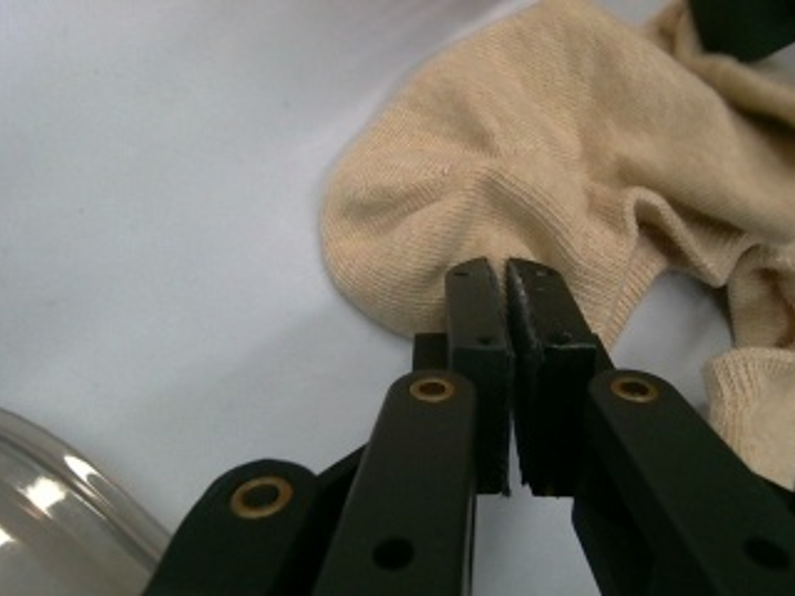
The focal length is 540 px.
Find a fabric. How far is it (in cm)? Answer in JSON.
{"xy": [590, 150], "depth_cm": 11.8}
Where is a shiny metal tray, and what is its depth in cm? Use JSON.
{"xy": [33, 527], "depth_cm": 8.0}
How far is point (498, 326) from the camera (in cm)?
7.8
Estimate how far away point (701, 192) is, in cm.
11.3
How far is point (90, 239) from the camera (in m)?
0.097
